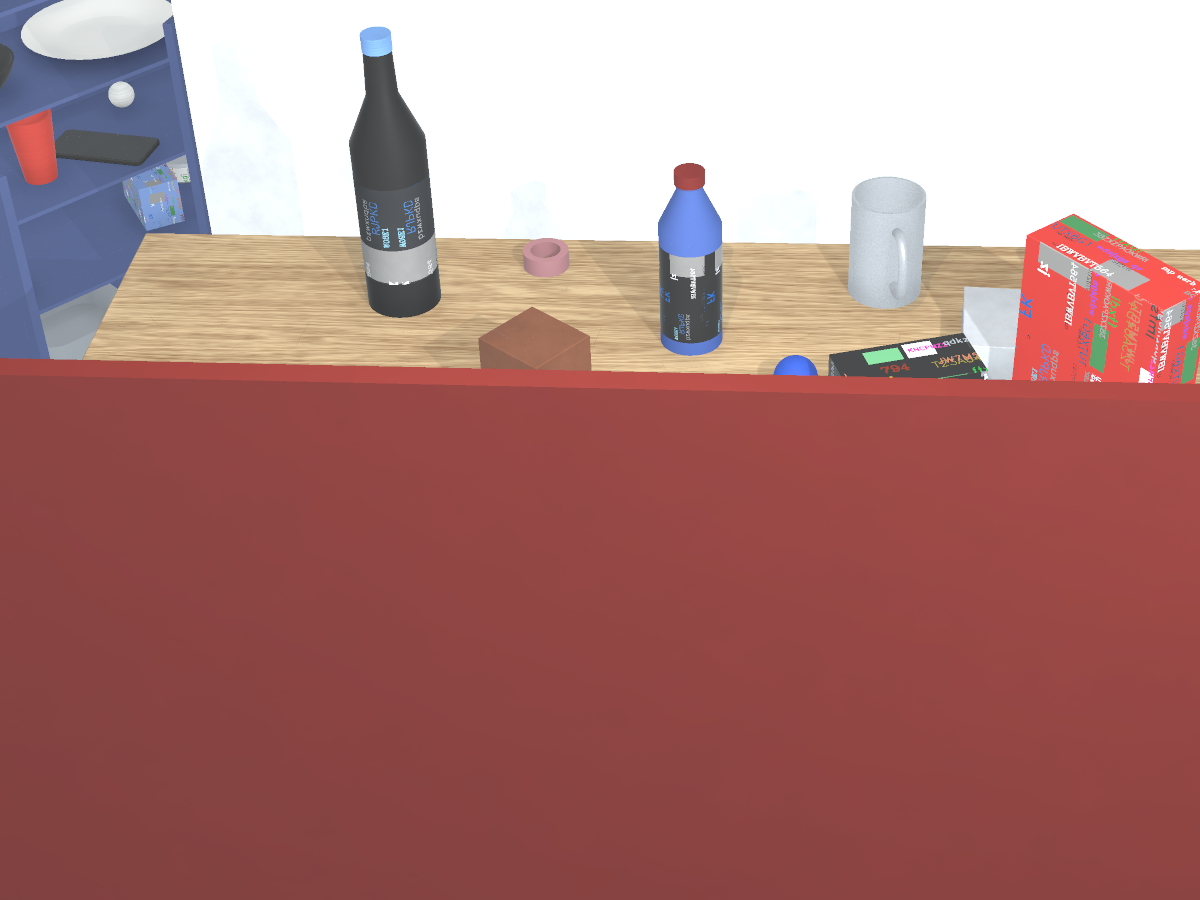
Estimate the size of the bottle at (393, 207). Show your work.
Actual size ≈ 30.7 cm
Edge pixels: (375, 26), (405, 317)
Size in the image = sqrt((405 - 375)^2 + (317 - 26)^2) = 293 px
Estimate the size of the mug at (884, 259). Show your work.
Actual size ≈ 13.3 cm
Edge pixels: (882, 308), (890, 177)
Size in the image = sqrt((890 - 882)^2 + (308 - 177)^2) = 131 px
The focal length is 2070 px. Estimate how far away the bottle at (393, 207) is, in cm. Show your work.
Distance = focal length * actual size / size in the image = 2070 * 30.7 / 293 = 216.9 cm
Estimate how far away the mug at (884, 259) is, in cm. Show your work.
Distance = focal length * actual size / size in the image = 2070 * 13.3 / 131 = 210.2 cm
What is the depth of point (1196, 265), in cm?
215.0
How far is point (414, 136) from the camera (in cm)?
202.6
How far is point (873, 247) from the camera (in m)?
2.068
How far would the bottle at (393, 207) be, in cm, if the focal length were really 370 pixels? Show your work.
Distance = focal length * actual size / size in the image = 370 * 30.7 / 293 = 38.8 cm
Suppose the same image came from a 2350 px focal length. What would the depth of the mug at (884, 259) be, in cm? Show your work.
Distance = focal length * actual size / size in the image = 2350 * 13.3 / 131 = 238.6 cm
